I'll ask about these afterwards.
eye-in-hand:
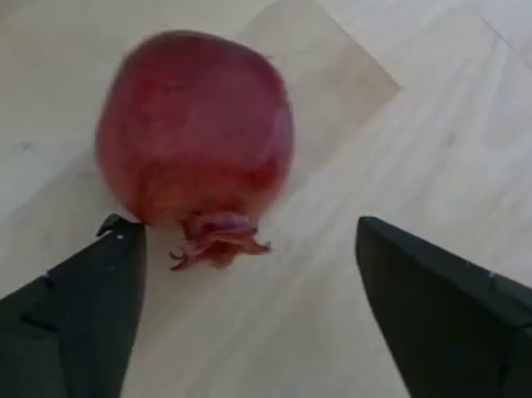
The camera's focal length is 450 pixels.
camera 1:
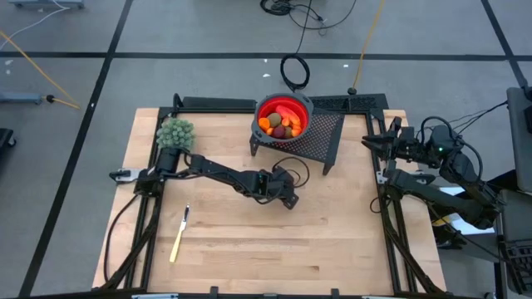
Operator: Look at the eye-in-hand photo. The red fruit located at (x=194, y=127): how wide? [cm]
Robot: About 4.5 cm.
